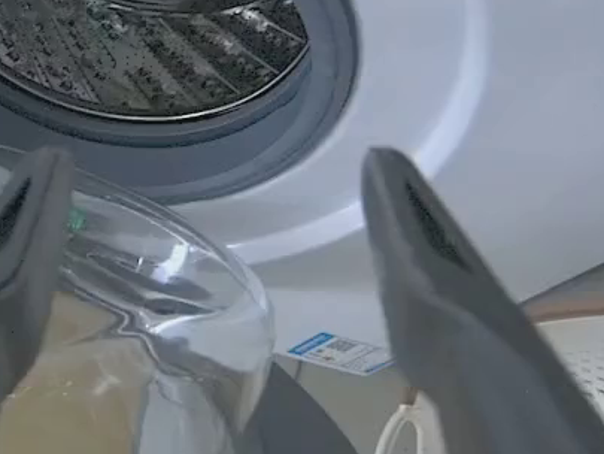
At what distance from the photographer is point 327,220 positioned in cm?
63.4

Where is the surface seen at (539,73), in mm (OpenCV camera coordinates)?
(145, -96, 469)

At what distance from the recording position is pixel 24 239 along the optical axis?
0.292ft

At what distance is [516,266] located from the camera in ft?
2.211

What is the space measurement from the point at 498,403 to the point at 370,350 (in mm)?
763

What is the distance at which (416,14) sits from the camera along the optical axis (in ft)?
1.468

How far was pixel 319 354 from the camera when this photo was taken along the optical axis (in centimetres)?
85.8

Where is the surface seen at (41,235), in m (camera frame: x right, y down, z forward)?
(-0.033, 0.001, 0.091)

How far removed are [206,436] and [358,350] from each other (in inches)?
19.69

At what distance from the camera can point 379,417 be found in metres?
0.911

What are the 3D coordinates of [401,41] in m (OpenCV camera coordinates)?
(0.062, -0.118, 0.466)

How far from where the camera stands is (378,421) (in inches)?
35.66

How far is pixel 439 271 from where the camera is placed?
92 millimetres

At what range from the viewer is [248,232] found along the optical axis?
655mm

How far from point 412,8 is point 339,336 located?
444 mm
